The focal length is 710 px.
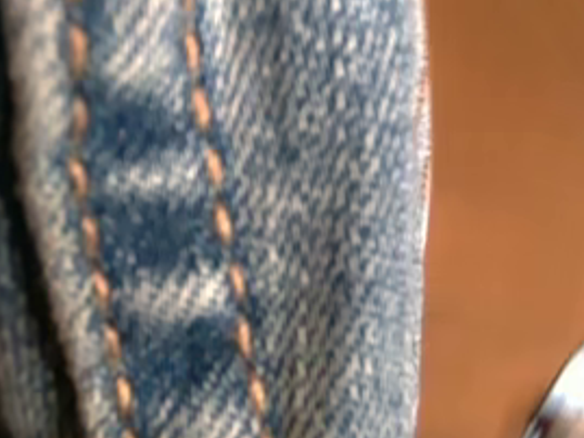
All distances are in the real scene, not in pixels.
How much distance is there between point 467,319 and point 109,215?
1.374ft

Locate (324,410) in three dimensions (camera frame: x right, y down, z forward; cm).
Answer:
(0.4, 2.2, 8.2)

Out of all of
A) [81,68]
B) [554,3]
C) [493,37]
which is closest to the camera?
[81,68]

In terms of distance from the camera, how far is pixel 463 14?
0.433m

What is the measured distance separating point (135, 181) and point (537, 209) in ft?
1.685

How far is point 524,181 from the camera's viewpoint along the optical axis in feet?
1.709

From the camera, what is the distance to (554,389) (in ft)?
1.965

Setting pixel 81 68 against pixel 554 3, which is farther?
pixel 554 3

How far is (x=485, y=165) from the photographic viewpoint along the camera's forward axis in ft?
1.546

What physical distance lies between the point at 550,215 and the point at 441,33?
0.723ft

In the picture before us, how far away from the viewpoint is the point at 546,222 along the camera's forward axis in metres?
0.560

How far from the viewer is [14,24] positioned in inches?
2.65

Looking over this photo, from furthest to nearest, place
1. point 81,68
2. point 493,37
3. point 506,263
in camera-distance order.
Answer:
1. point 506,263
2. point 493,37
3. point 81,68

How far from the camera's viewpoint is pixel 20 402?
77 millimetres

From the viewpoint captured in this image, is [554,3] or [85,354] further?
[554,3]

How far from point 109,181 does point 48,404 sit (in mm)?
26

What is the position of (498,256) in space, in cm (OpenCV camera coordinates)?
(14.2, 2.6, 49.6)

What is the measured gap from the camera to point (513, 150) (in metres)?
0.504

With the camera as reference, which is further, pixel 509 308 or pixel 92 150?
pixel 509 308

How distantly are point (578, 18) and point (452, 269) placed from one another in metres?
0.279

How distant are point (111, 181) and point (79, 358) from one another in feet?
0.064

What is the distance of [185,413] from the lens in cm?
8.1

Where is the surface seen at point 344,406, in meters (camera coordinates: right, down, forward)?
(0.006, 0.021, 0.082)
